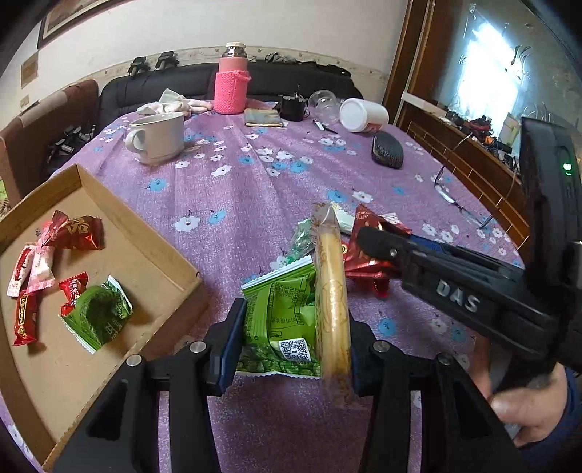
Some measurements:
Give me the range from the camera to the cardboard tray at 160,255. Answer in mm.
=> 151
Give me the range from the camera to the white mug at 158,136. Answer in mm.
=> 236
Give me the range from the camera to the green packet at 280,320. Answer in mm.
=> 99
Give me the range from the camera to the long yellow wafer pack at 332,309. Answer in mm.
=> 85
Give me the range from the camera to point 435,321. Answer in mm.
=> 170
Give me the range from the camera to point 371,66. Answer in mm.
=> 1285
